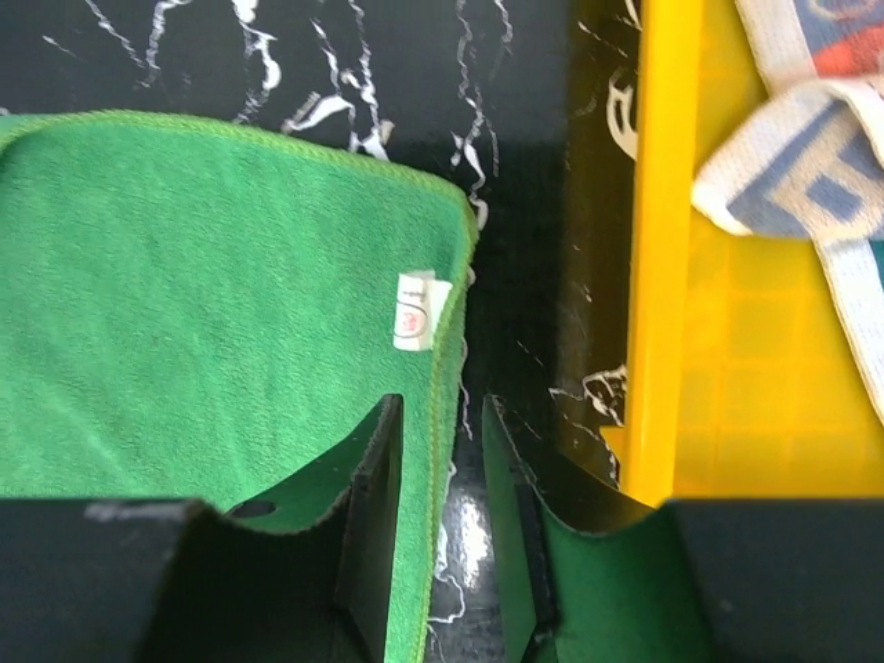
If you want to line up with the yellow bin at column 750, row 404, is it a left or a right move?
Right
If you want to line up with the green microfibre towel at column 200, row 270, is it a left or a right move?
Left
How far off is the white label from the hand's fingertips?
45 mm
